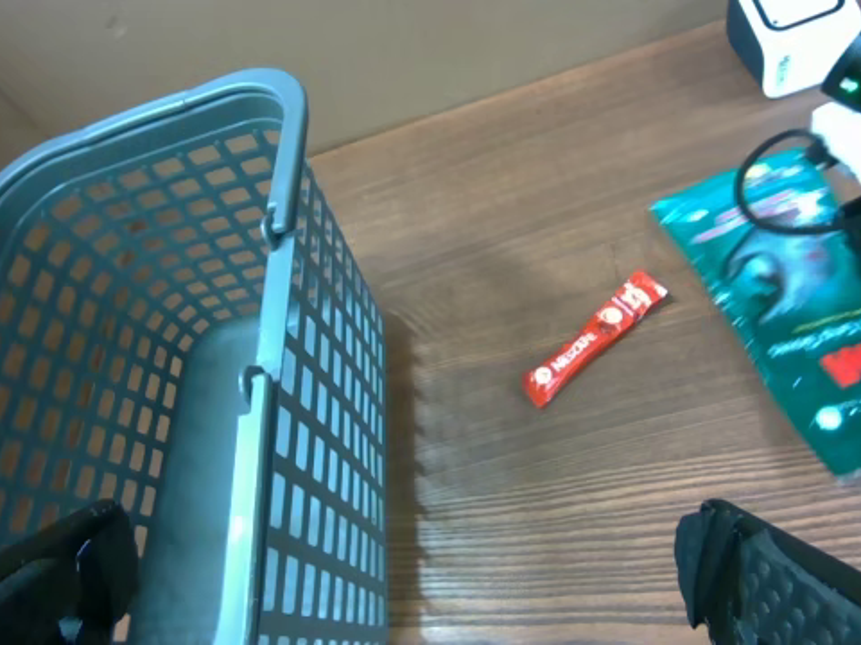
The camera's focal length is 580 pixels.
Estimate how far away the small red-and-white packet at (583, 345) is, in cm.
52.5
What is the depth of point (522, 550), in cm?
46.0
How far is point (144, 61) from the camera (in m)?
0.68
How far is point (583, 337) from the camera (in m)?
0.52
